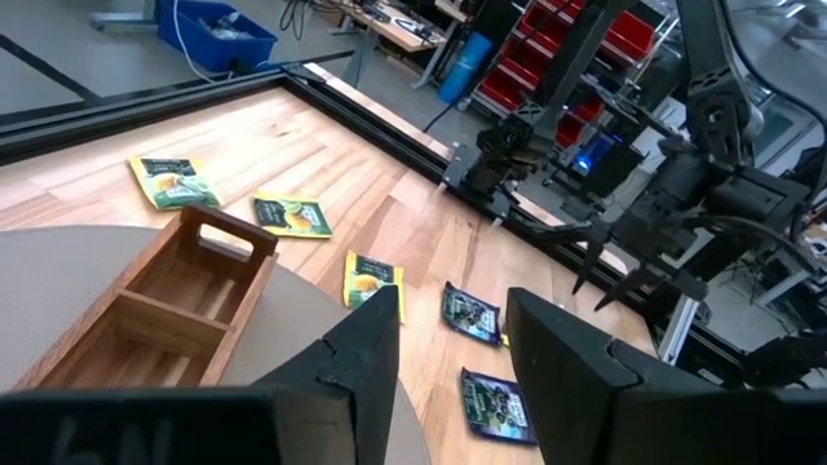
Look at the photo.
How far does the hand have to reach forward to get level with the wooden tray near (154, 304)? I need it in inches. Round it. 5 in along the approach axis.
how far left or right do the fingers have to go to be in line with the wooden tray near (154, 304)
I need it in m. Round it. That's 0.17 m left.
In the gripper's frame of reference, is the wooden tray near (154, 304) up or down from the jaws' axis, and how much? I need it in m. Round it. The gripper should go 0.07 m down.
